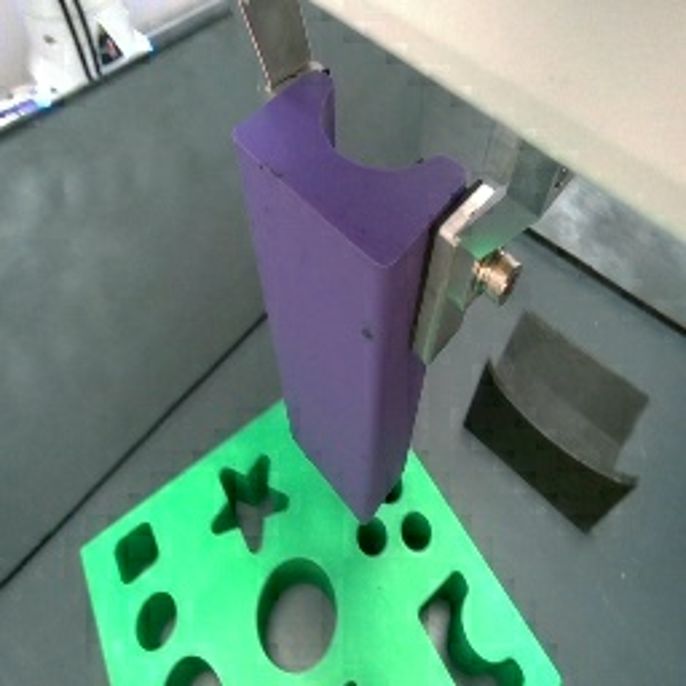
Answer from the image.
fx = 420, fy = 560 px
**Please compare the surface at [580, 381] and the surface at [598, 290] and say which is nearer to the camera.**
The surface at [580, 381]

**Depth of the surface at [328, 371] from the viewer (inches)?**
6.5 inches

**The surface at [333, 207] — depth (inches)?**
4.5 inches

